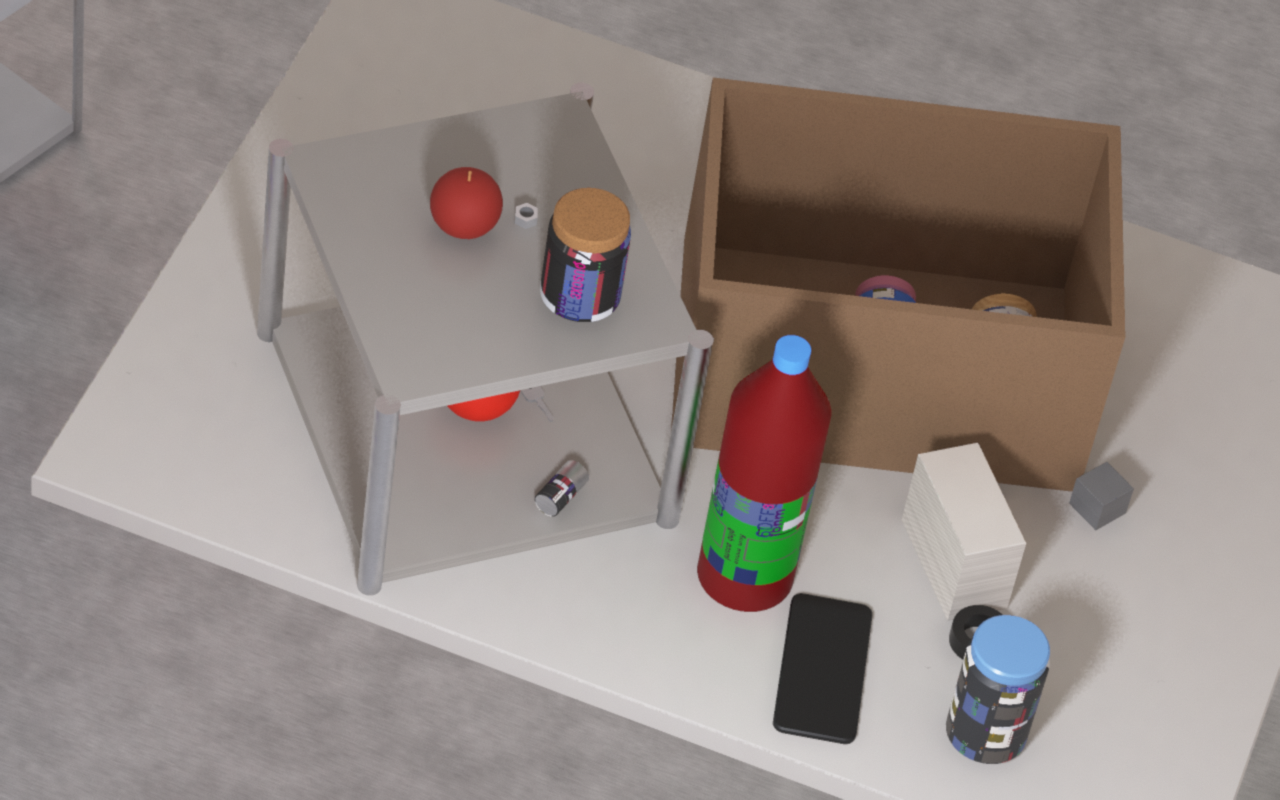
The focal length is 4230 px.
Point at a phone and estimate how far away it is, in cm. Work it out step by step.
Location: (822, 668)
Edges: (781, 662), (864, 674)
Size in the image = √((864 - 781)² + (674 - 662)²) = 84 px
True size ≈ 7.4 cm
Depth = focal length × true size / size in the image = 4230 × 7.4 / 84 = 372.6 cm
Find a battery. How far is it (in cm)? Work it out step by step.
Location: (561, 488)
Edges: (541, 511), (582, 465)
Size in the image = √((582 - 541)² + (511 - 465)²) = 62 px
True size ≈ 5.7 cm
Depth = focal length × true size / size in the image = 4230 × 5.7 / 62 = 388.9 cm
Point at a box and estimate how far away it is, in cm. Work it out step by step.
Location: (963, 529)
Edges: (927, 452), (999, 609)
Size in the image = √((999 - 927)² + (609 - 452)²) = 173 px
True size ≈ 15.6 cm
Depth = focal length × true size / size in the image = 4230 × 15.6 / 173 = 381.4 cm
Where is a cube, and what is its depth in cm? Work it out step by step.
Location: (1101, 495)
Edges: (1082, 475), (1120, 516)
Size in the image = √((1120 - 1082)² + (516 - 475)²) = 56 px
True size ≈ 5.3 cm
Depth = focal length × true size / size in the image = 4230 × 5.3 / 56 = 400.3 cm
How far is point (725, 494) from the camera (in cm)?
368.0
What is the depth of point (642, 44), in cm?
530.2
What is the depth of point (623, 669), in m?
3.722
